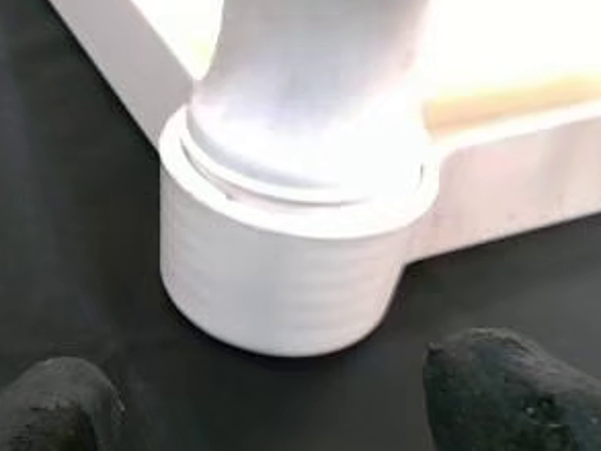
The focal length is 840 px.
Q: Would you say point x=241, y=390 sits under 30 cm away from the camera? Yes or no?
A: yes
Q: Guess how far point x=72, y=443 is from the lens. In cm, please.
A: Around 7.7 cm.
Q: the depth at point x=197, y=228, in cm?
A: 15.9 cm, roughly.
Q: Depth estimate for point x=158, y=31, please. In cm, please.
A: About 20.0 cm.
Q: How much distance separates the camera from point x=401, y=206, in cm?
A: Looks like 16.0 cm.
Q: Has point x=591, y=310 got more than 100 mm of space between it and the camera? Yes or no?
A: yes
